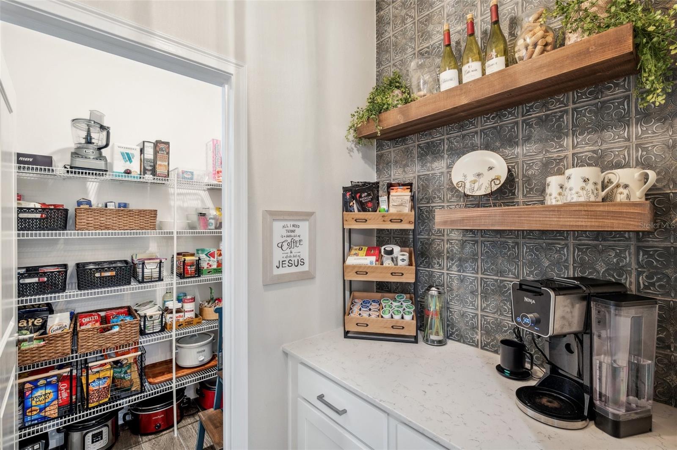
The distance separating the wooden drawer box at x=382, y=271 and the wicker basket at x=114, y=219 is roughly 1.49 m.
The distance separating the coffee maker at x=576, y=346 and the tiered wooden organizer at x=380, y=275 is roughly 0.67 m.
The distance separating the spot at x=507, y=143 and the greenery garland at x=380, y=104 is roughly 0.52 m.
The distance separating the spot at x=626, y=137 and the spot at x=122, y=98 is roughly 2.46 m.
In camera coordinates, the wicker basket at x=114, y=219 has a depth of 1.95 m.
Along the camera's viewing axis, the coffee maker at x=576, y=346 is 0.99 m out.
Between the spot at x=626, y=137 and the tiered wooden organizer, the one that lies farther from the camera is the tiered wooden organizer.
